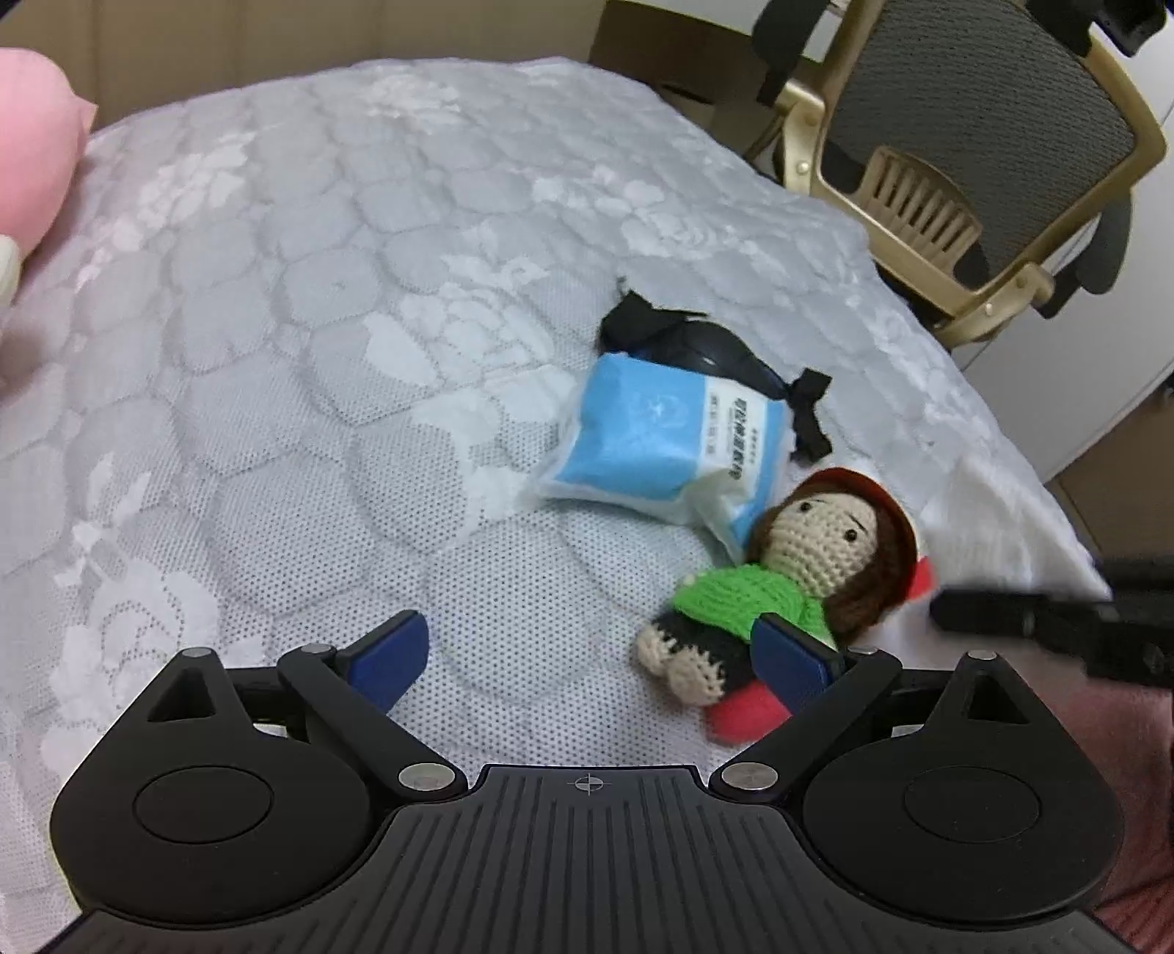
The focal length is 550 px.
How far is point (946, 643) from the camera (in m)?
0.158
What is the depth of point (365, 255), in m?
0.304
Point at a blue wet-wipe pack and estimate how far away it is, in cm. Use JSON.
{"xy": [674, 445], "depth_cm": 23.2}
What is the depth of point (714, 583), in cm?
21.5
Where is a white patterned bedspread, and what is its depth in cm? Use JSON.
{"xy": [299, 329], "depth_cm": 26.2}
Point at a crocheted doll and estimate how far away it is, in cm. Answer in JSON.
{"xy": [833, 555], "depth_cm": 21.2}
